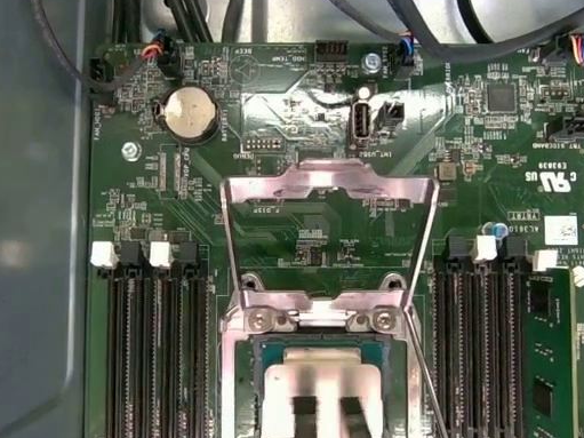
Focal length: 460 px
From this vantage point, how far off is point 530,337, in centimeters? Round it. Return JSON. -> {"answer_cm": 16}
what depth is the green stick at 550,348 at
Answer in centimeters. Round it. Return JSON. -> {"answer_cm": 15}
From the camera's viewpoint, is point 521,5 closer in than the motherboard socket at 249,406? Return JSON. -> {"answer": false}
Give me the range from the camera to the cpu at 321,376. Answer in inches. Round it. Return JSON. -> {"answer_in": 6}
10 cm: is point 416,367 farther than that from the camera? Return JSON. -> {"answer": true}
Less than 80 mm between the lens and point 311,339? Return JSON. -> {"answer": false}
